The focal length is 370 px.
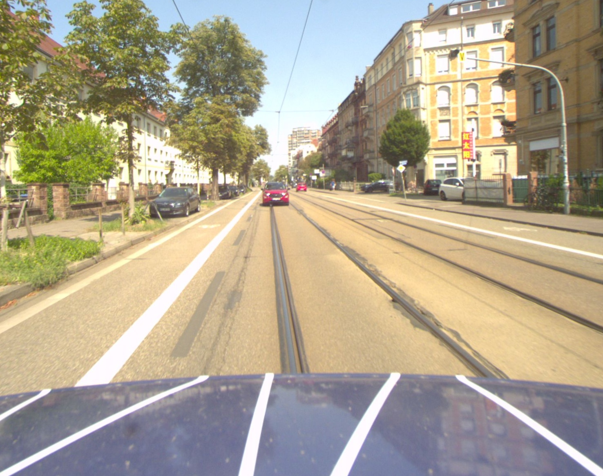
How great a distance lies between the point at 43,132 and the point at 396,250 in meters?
7.68

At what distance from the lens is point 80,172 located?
20.2 meters

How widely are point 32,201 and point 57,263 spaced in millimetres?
9248

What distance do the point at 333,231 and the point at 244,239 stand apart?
2800 mm

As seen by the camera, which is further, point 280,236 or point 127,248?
point 280,236

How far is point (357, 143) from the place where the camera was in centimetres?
7136

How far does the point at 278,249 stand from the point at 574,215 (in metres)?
11.8

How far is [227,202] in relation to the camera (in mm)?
31472

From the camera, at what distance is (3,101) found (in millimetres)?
5943

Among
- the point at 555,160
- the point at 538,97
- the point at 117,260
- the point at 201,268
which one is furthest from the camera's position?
the point at 555,160

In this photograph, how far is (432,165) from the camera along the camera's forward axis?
4399cm

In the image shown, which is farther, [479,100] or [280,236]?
[479,100]

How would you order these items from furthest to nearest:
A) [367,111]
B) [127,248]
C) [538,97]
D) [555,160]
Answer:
[367,111] > [555,160] > [538,97] > [127,248]

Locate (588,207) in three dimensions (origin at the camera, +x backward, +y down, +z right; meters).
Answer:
(-14.40, -1.22, 10.28)

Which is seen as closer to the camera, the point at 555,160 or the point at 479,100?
the point at 555,160

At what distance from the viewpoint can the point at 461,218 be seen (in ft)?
50.6

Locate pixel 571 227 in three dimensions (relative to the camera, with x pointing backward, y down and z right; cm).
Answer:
(-1219, -42, 813)

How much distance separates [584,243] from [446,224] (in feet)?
12.7

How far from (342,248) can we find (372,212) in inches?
362

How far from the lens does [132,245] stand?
9902 millimetres

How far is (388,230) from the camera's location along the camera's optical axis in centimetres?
1200

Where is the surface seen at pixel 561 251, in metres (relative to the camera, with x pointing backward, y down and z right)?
(-8.57, 0.22, 5.46)

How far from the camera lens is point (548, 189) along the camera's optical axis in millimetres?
15584
